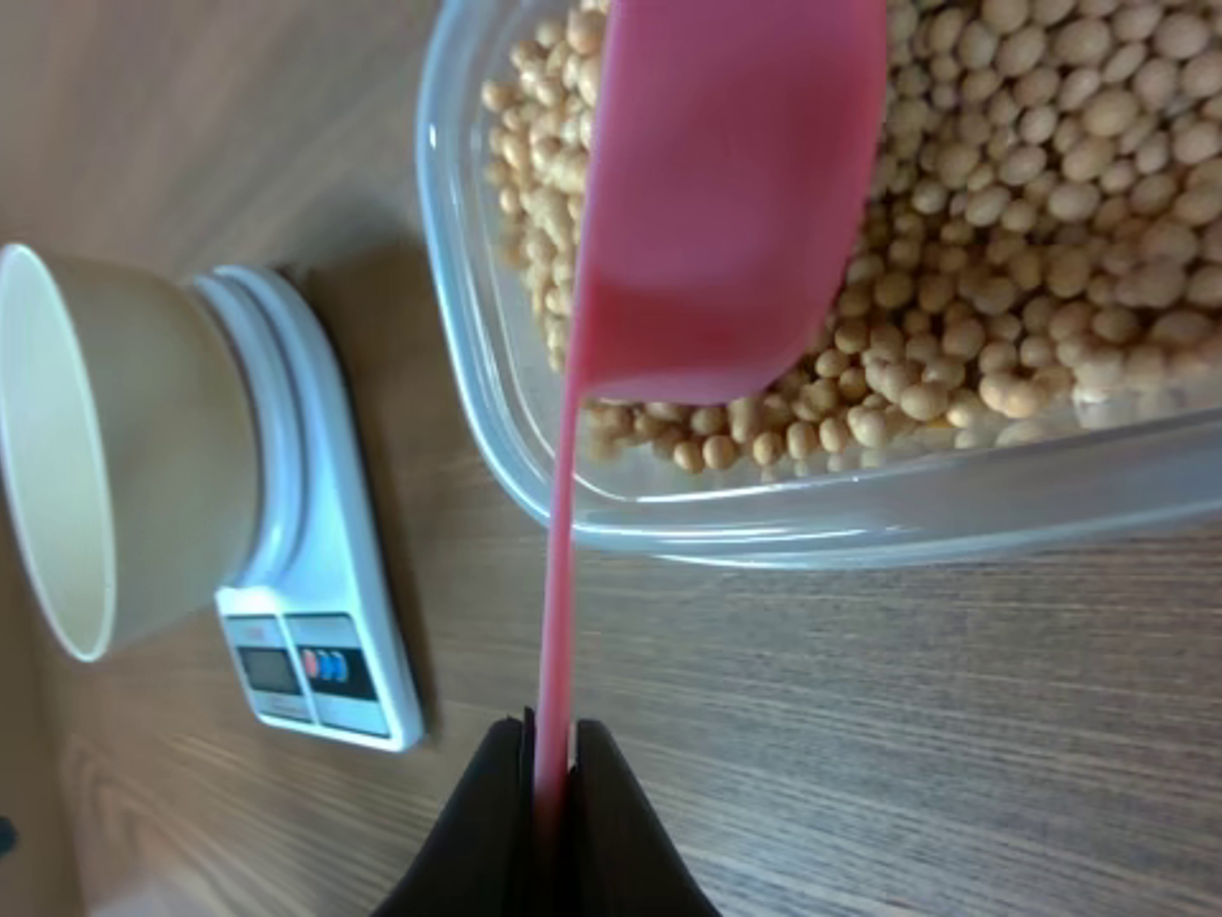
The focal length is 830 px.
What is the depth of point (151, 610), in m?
0.304
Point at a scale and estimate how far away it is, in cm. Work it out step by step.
Location: (309, 622)
Edges: (227, 269), (337, 740)
Size in the image = √((337 - 227)² + (740 - 269)²) = 484 px
Actual size ≈ 21.2 cm
Depth = focal length × actual size / size in the image = 830 × 21.2 / 484 = 36.4 cm
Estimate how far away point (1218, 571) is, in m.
0.142
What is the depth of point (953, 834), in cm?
18.3
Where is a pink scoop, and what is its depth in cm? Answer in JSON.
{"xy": [739, 118], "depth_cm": 10.4}
